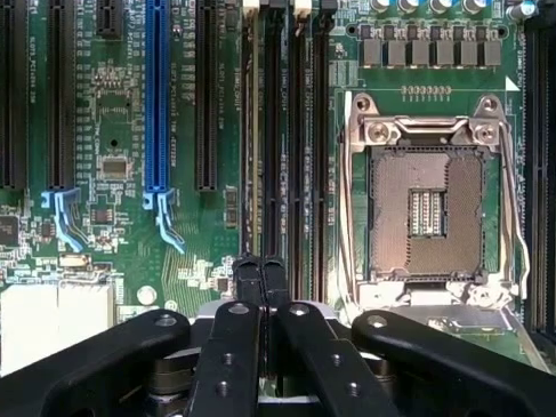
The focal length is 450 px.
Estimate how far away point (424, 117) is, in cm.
19.3
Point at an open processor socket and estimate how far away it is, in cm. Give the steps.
Pixel: (425, 211)
Edges: (433, 117), (434, 304)
Apparent size = √((434 − 433)² + (304 − 117)²) = 187 px
Physical size ≈ 8.1 cm
Distance from the camera = focal length × physical size / apparent size = 450 × 8.1 / 187 = 19.5 cm
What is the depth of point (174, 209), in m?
0.194
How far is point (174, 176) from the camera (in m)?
0.194
